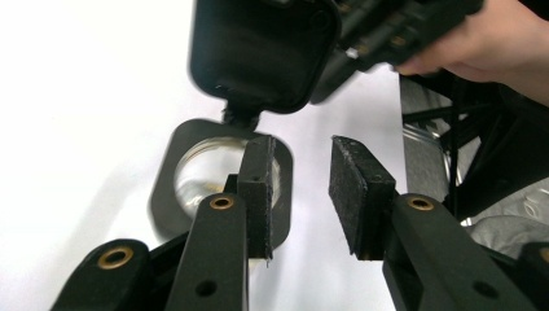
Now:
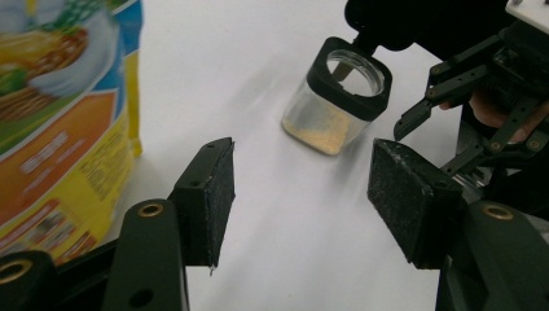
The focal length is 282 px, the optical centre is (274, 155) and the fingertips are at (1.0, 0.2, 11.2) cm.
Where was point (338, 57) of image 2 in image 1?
[204, 150]
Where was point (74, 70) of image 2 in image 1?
out of view
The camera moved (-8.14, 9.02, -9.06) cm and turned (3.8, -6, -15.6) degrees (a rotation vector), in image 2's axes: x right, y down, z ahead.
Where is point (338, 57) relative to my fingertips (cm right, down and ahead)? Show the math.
Same point in image 1: (204, 150)
Lens distortion: small
With the camera's turn undone = (204, 150) rotated by (-3.8, 6, 15.6) degrees = (236, 154)
Shift in x = 236 - 338 = -102 px
Pixels from centre = 236 - 274 = -38 px
Depth = (focal length × move right - pixels from centre × move ahead) / shift = (282 × (-8.14) - (-38) × (-9.06)) / (-102) = (-2295.48 - 344.28) / (-102) = -2639.76 / (-102) = 25.9 cm
Right of the camera = (x - centre x) × depth / focal length = (338 - 274) × 25.9 / 282 = 5.9 cm
Down from the camera = (y - centre y) × depth / focal length = (57 - 155) × 25.9 / 282 = -9.0 cm
From the fingertips = (right, down, depth) - fingertips = (5.9, -9.0, 25.9) - (1.0, 0.2, 11.2) = (4.9, -9.2, 14.7) cm
Between the fingers? no
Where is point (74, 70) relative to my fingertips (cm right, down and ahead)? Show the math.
Same point in image 1: out of view, so can't triangulate
Depth ≈ 10.1 cm
Right of the camera = (x - centre x) × depth / focal length = (74 - 274) × 10.1 / 282 = -7.2 cm
Down from the camera = (y - centre y) × depth / focal length = (70 - 155) × 10.1 / 282 = -3.0 cm
From the fingertips = (right, down, depth) - fingertips = (-7.2, -3.0, 10.1) - (1.0, 0.2, 11.2) = (-8.2, -3.2, -1.1) cm
Between the fingers? no
